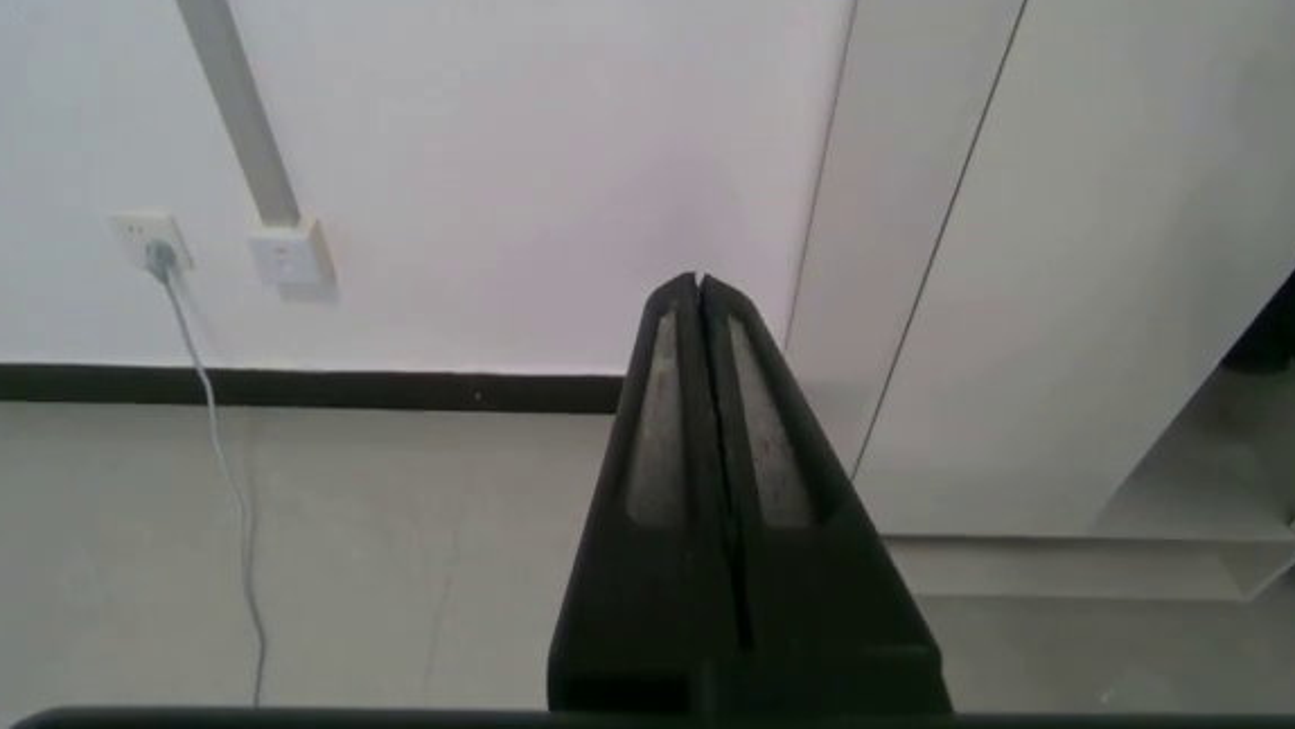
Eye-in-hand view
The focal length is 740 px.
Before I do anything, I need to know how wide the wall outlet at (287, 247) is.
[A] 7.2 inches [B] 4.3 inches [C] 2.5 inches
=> C
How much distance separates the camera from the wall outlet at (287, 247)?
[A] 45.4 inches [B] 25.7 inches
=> B
